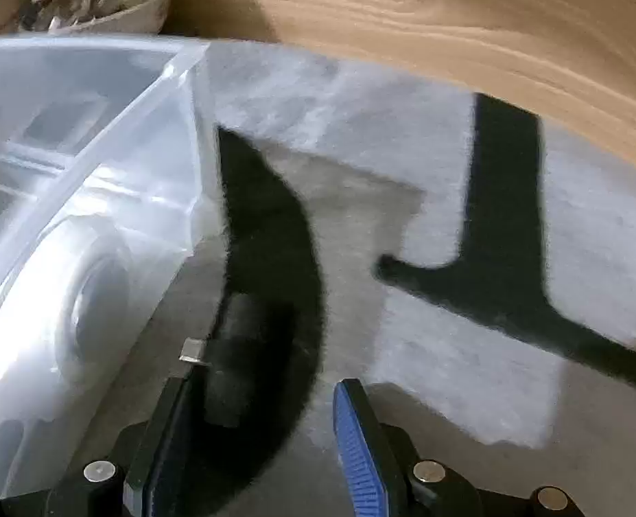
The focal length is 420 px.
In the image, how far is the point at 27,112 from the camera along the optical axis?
13.3 cm

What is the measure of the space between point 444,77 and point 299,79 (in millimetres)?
107

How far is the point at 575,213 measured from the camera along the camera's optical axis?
0.18 meters

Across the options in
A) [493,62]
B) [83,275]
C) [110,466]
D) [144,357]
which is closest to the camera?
[110,466]

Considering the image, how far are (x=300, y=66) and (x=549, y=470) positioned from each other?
228mm

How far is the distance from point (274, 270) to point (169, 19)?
245 millimetres

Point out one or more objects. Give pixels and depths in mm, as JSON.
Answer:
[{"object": "bin", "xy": [25, 246], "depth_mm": 63}]

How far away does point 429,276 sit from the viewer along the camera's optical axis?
0.15 metres

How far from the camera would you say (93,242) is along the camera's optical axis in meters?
0.10

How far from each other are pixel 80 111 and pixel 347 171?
110 mm

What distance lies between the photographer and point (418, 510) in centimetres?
7.1

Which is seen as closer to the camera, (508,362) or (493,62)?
(508,362)

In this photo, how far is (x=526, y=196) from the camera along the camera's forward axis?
18.4 cm

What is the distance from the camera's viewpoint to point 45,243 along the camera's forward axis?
0.10m

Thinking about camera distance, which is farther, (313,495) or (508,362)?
(508,362)

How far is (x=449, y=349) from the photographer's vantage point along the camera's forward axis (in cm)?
13.9

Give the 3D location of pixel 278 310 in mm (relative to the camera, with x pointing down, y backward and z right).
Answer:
(17, -140, -13)

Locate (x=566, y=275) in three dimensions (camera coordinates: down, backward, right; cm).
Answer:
(0.5, -16.2, 10.9)
